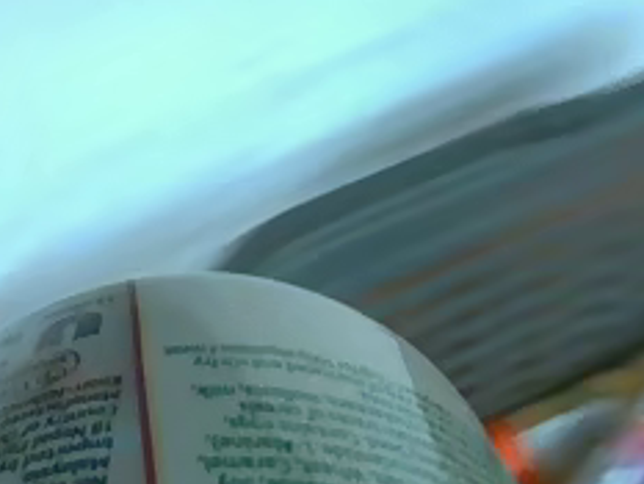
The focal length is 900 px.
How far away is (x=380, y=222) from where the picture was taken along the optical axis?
369mm

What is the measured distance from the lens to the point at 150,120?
444mm

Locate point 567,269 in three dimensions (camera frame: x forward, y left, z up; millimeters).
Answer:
(431, -113, -14)

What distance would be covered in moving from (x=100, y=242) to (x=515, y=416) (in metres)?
0.239

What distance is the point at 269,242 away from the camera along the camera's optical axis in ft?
1.163

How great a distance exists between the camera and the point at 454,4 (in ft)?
1.604

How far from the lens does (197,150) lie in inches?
18.74

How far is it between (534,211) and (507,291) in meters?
0.047

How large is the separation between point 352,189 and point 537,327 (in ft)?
0.498

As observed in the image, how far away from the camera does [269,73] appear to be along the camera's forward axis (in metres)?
0.462

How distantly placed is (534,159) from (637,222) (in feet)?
0.276

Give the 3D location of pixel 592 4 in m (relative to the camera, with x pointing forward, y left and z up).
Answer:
(0.537, -0.150, 0.132)

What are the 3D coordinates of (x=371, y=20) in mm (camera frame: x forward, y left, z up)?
(470, -23, 110)

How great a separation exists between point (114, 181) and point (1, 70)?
94mm

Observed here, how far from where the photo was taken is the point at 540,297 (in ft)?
1.453

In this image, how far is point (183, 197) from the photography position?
498mm

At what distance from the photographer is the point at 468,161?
1.210ft
